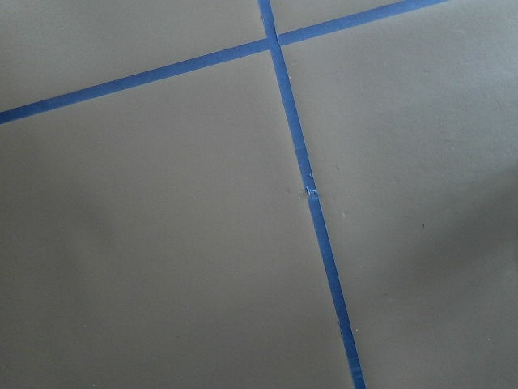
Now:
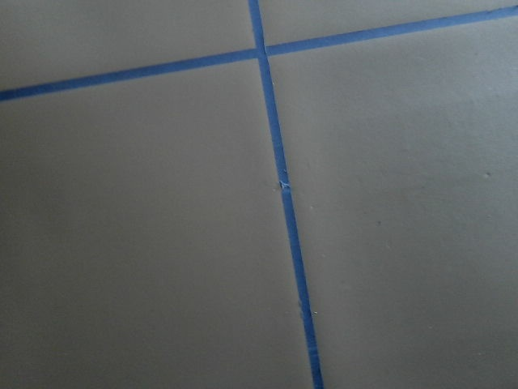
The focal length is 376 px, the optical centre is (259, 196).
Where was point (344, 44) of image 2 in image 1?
[369, 23]
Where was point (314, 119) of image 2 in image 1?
[340, 113]
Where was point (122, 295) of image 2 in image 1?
[144, 323]
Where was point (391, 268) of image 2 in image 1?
[439, 276]
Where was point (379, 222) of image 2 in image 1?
[422, 225]
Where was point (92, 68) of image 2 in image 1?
[89, 79]
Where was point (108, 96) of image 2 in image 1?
[108, 108]
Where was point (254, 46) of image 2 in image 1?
[265, 36]
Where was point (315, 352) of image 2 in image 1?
[358, 372]
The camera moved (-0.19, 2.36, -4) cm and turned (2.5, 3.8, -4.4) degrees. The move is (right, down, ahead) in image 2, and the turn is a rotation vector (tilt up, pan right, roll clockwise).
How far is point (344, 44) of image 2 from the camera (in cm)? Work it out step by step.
Same point in image 1: (369, 23)
Lens distortion: small
Corrected for the turn = (369, 23) rotated by (-2.5, -3.8, 4.4) degrees = (352, 53)
Shift in y = 53 - 44 = 9 px, too small to triangulate
Depth ≈ 37.1 cm
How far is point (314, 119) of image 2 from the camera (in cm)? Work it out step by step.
Same point in image 1: (340, 113)
Lens distortion: small
Corrected for the turn = (340, 113) rotated by (-2.5, -3.8, 4.4) degrees = (319, 136)
Shift in y = 136 - 119 = 17 px
Pixels from centre = 136 - 196 = -60 px
Depth = (focal length * move down - pixels from centre * move ahead) / shift = (376 * 2.36 - (-60) * (-4)) / 17 = (887.36 - 240) / 17 = 647.36 / 17 = 38.1 cm
